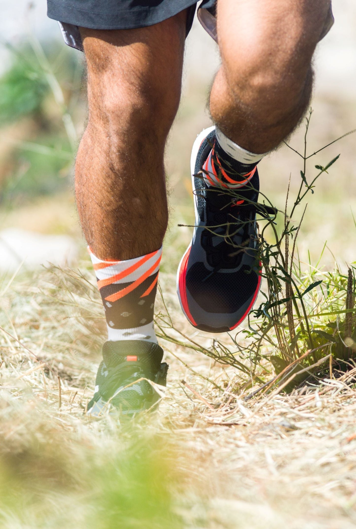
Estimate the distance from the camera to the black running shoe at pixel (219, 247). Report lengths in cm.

It's roughly 106.1 centimetres from the lens.

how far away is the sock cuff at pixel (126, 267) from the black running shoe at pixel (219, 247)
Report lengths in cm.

My estimate is 16.5 centimetres.

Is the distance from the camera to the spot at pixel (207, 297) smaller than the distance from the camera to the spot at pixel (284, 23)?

no

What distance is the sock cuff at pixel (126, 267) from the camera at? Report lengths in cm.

Roughly 96.8 centimetres.

